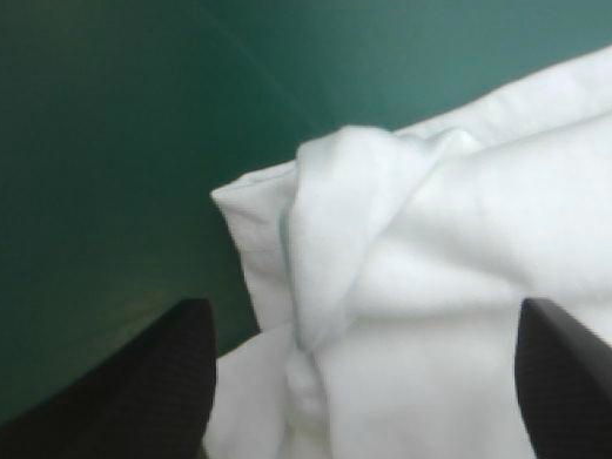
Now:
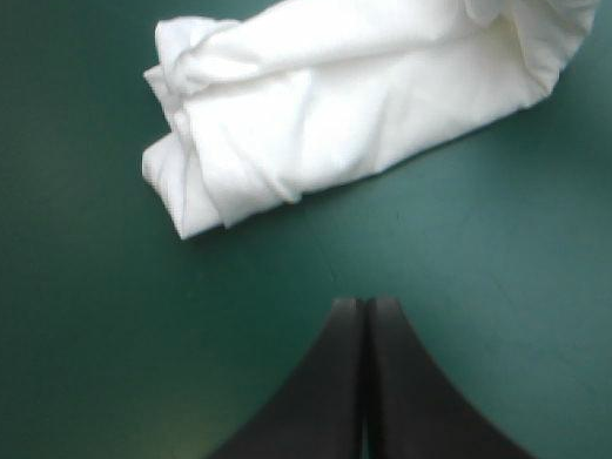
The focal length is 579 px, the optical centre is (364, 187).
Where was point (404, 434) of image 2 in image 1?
on the gripper
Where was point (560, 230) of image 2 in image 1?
out of view
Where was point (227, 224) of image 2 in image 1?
out of view
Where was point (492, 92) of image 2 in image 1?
out of view
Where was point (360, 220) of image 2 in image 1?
out of view
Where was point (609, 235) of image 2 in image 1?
out of view
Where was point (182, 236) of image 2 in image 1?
out of view
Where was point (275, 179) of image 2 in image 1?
out of view
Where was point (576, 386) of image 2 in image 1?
out of view
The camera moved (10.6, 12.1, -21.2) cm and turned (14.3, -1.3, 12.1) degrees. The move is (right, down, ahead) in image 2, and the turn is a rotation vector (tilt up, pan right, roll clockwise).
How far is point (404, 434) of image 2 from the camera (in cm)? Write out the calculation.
In image 1: it moves with the camera, so can't triangulate
Depth by eye ≈ 7.1 cm
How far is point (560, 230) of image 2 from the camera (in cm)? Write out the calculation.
In image 1: out of view, so can't triangulate
Depth by eye ≈ 34.5 cm
